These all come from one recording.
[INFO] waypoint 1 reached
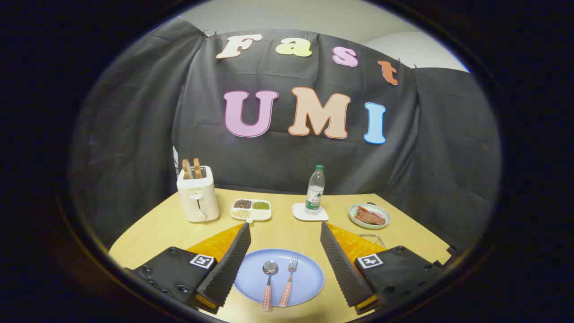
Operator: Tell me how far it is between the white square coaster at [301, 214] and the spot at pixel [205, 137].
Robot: 0.700 metres
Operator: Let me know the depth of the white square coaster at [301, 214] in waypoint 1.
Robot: 0.559 metres
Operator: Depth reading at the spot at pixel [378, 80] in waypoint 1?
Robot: 0.740 metres
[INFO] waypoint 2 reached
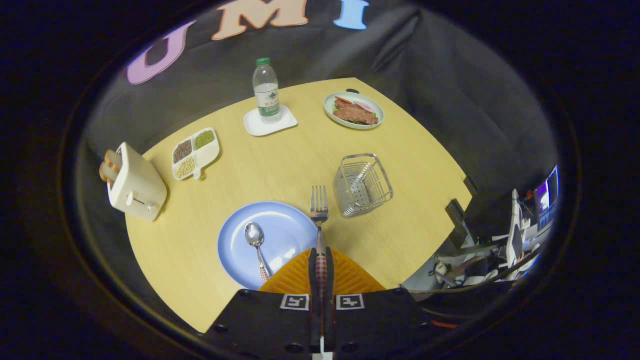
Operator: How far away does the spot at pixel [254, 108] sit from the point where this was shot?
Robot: 0.456 metres
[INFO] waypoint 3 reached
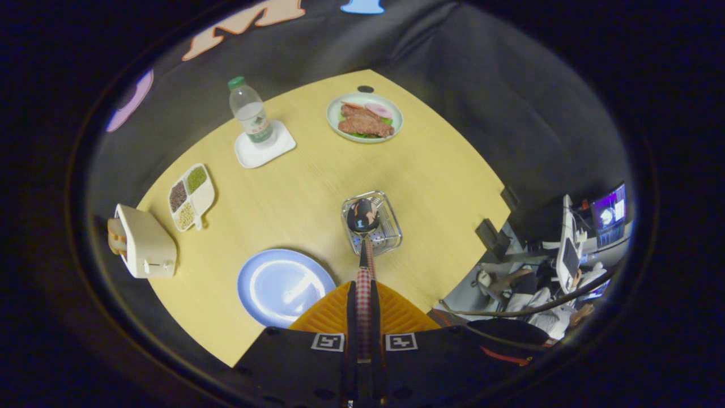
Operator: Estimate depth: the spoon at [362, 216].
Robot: 0.195 metres
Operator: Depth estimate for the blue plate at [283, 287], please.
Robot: 0.311 metres
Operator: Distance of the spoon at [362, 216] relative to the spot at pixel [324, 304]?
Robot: 0.114 metres
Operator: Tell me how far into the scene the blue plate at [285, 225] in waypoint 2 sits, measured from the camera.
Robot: 0.302 metres
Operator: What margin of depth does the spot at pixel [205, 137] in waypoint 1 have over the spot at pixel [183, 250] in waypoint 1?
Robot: 0.670 metres
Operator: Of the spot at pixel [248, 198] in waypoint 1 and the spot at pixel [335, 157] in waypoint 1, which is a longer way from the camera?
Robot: the spot at pixel [335, 157] in waypoint 1
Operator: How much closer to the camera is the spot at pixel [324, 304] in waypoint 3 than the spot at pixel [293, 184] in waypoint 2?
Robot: 0.252 metres
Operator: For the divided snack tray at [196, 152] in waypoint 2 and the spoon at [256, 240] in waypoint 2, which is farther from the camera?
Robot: the divided snack tray
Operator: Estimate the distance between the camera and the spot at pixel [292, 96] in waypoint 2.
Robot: 0.506 metres
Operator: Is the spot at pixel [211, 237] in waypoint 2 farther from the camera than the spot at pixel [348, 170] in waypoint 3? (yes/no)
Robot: no
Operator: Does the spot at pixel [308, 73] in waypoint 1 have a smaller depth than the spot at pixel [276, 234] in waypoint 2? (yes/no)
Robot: no
